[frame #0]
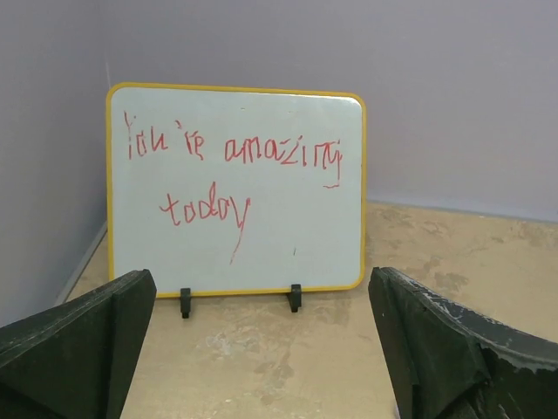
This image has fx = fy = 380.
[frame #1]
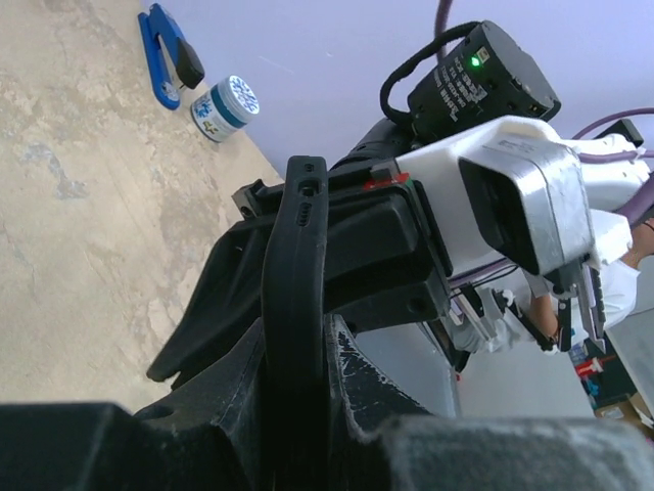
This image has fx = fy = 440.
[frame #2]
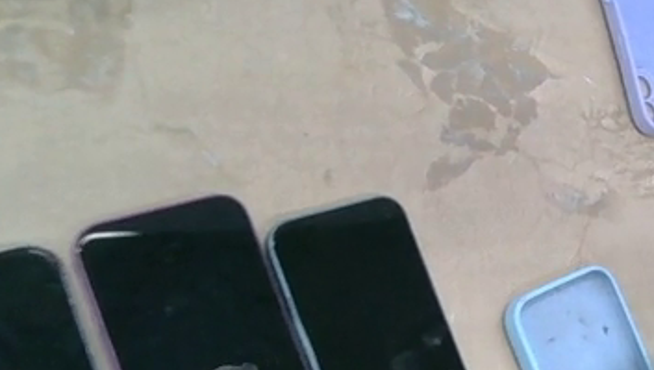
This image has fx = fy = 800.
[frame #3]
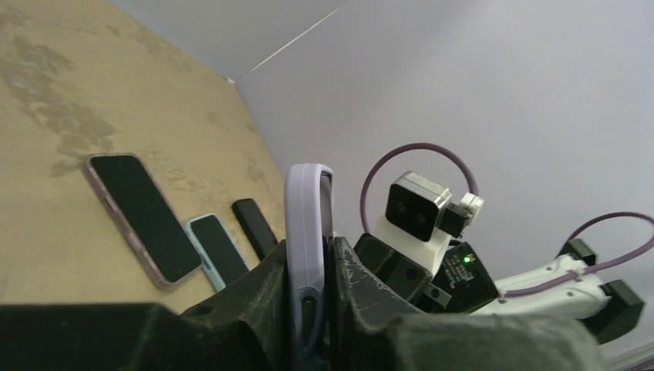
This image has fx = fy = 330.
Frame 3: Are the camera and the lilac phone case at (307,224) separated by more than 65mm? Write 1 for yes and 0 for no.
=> 1
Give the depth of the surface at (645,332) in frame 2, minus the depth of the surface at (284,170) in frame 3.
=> -456mm.
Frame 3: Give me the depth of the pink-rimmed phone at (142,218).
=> 331mm.
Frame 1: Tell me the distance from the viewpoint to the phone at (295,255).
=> 91mm.
